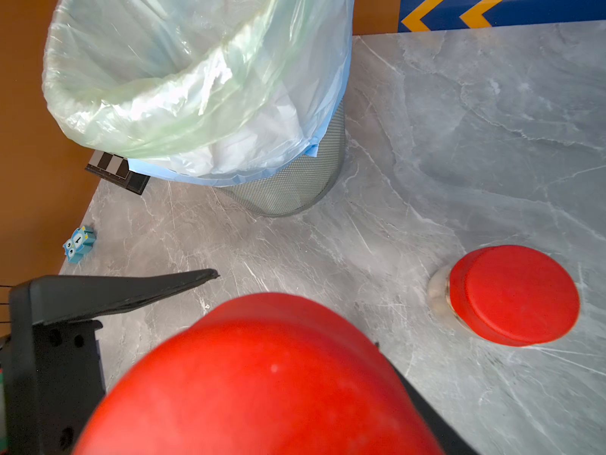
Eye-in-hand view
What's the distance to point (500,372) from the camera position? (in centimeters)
Point (500,372) sits about 31 centimeters away.

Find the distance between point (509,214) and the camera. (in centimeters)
It's 34 centimeters away.

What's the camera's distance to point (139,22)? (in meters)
Roughly 0.27 meters.

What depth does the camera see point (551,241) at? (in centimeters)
33 centimeters or so.

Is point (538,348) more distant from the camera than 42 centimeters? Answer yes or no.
No

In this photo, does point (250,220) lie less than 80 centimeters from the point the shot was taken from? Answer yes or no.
Yes

